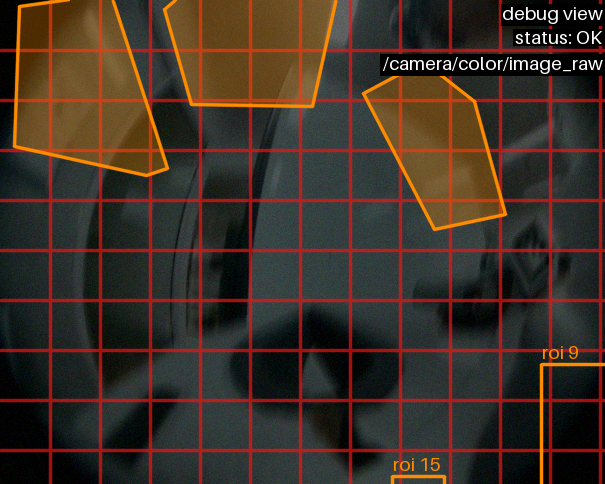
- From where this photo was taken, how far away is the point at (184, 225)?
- 118 cm.
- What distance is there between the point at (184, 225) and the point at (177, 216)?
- 12 cm.
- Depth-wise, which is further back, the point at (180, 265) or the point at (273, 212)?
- The point at (180, 265).
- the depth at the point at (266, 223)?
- 22 cm.
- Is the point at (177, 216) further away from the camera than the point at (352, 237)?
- Yes.
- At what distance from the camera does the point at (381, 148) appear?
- 30 cm.
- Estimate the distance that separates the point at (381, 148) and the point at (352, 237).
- 26 cm.
